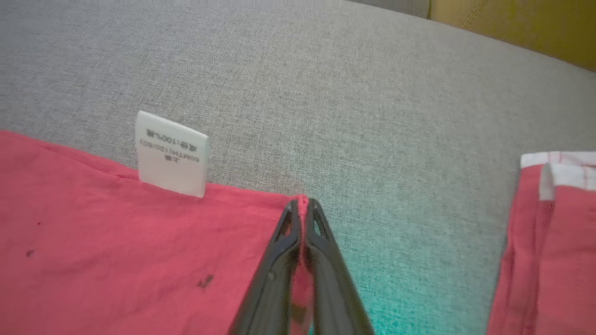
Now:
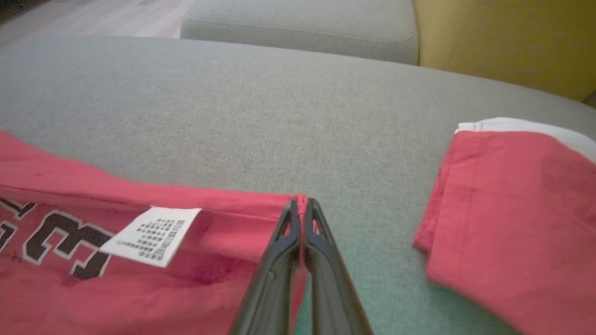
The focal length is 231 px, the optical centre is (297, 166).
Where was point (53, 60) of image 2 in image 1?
out of view
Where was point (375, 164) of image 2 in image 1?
[391, 236]
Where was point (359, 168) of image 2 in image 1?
[362, 247]
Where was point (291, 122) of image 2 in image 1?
[235, 137]
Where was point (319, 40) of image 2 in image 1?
out of view
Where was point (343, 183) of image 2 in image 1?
hidden
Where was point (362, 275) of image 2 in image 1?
out of view
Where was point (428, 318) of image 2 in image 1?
out of view
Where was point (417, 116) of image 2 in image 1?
[455, 124]
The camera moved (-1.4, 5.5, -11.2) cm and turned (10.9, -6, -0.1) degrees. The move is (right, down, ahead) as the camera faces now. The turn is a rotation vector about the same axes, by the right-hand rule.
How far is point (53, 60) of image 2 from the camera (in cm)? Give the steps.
In image 1: out of view, so can't triangulate
Depth ≈ 34.6 cm
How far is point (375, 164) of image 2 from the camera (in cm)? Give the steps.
In image 1: (391, 236)
Lens distortion: small
With the camera's turn undone = (391, 236) rotated by (-10.9, 6, 0.1) degrees = (430, 293)
Parallax in y = 293 - 164 = 129 px
Pixels from centre = 293 - 166 = 127 px
Depth = (focal length · move down - pixels from centre · move ahead) / parallax = (231 · 5.5 - 127 · (-11.2)) / 129 = (1270.5 - (-1422.4)) / 129 = 2692.9 / 129 = 20.9 cm
